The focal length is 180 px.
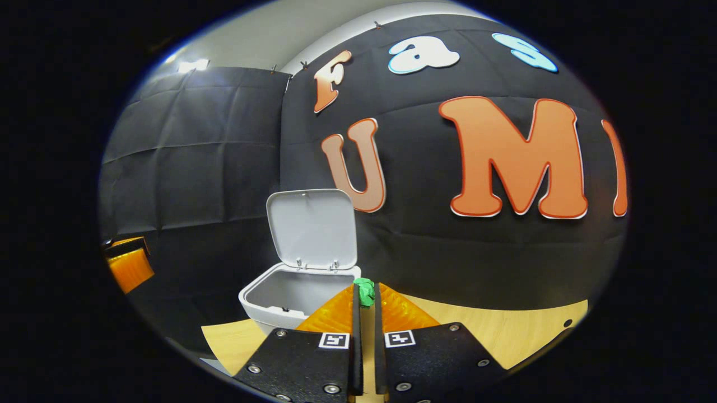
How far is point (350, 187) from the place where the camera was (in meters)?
0.579

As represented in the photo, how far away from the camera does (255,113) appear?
66.5 centimetres

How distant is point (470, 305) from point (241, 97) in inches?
55.15

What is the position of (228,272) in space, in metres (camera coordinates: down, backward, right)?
(0.422, -0.743, -0.731)

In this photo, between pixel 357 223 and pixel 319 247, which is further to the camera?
pixel 357 223

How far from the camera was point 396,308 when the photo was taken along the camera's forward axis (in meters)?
0.098

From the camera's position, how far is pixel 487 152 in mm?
304

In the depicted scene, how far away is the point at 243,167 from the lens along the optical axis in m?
0.671

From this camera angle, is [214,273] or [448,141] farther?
[214,273]

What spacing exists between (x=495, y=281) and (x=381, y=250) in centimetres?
38.0

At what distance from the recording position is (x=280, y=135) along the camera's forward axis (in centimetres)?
84.7

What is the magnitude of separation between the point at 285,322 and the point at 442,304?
52.0 cm

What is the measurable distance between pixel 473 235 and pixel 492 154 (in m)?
0.224

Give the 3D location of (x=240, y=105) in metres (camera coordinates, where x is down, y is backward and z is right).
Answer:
(-0.575, -0.606, -0.596)

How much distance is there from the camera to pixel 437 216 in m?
0.425

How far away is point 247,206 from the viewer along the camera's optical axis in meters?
0.708

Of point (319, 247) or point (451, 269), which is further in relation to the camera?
point (451, 269)
